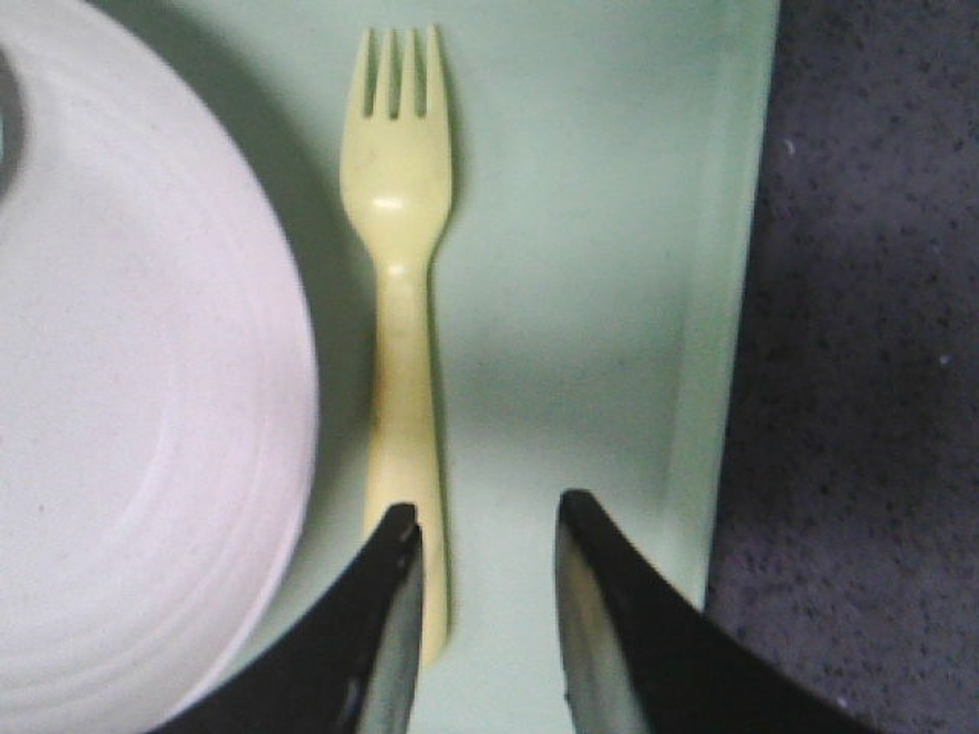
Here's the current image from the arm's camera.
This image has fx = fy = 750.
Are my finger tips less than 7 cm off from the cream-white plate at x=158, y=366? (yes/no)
No.

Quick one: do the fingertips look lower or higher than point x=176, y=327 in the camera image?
Lower.

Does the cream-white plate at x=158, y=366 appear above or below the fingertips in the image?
Above.

